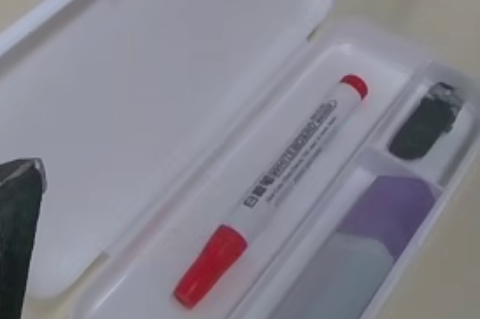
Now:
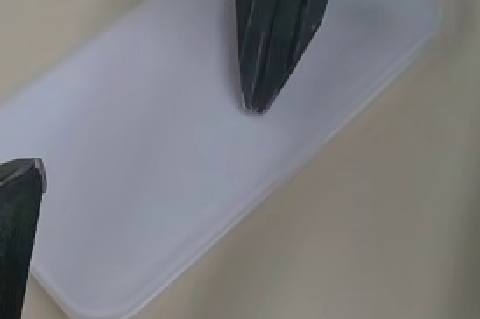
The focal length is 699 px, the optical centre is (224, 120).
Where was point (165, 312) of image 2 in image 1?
out of view
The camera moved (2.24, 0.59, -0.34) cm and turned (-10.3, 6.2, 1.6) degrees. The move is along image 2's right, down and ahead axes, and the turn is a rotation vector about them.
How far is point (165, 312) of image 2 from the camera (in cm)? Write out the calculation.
Same point in image 1: out of view, so can't triangulate
Depth: about 25.2 cm
